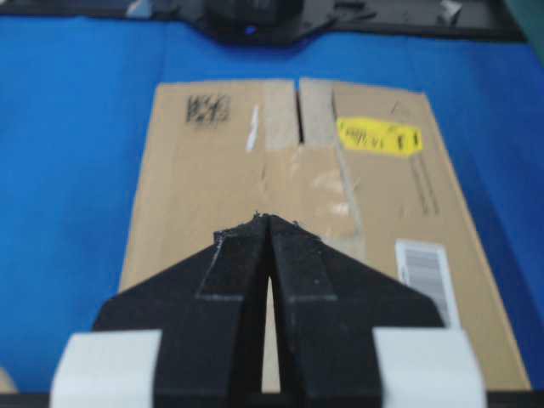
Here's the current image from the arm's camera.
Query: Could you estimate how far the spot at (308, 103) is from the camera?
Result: About 39.9 cm.
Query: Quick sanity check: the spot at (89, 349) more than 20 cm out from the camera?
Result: No.
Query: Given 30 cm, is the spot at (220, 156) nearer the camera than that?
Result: No.
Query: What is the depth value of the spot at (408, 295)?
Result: About 9.9 cm.
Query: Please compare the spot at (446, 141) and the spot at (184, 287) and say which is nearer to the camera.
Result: The spot at (184, 287).
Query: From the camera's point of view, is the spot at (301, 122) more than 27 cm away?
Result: Yes.
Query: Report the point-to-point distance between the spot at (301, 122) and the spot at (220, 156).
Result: About 6.5 cm.
